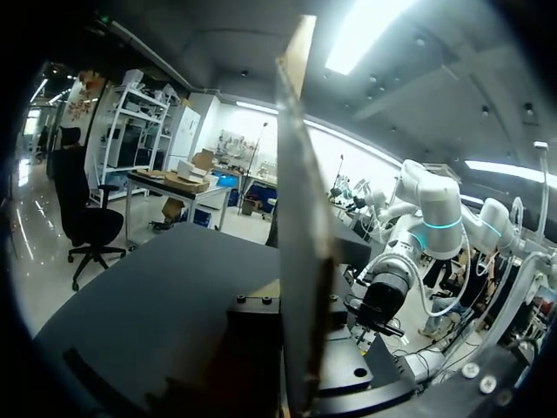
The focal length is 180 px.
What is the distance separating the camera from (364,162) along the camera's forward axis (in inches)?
183.86

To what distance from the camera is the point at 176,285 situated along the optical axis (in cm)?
34.6

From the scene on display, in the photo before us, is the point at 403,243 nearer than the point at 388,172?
Yes

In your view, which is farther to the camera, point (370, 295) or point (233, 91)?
point (233, 91)

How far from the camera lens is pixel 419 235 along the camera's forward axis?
1.196 feet

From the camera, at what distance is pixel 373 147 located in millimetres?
4348

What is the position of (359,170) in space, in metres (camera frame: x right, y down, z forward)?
(2.010, -1.254, 4.700)

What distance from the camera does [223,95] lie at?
3.70m

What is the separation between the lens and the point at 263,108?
4.04 metres

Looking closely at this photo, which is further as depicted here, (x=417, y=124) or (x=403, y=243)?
(x=417, y=124)

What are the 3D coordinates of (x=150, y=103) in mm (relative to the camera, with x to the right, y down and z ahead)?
(-2190, -1815, 1916)

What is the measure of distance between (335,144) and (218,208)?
3367mm

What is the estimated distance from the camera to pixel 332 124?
4.11 meters

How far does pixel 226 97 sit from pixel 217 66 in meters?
0.94

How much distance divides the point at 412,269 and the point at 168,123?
13.658 ft

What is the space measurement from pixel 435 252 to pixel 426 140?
4.95 meters

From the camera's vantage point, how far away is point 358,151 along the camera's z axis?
15.089 ft

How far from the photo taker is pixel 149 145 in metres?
2.45

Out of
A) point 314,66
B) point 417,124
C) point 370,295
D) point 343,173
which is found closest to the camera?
point 370,295

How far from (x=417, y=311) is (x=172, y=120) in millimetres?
5305

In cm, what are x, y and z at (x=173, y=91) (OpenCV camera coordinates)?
(-211.4, -231.4, 234.7)

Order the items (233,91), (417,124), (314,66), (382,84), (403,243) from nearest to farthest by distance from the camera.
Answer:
(403,243), (382,84), (314,66), (417,124), (233,91)

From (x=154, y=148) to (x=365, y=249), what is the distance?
348.9 cm
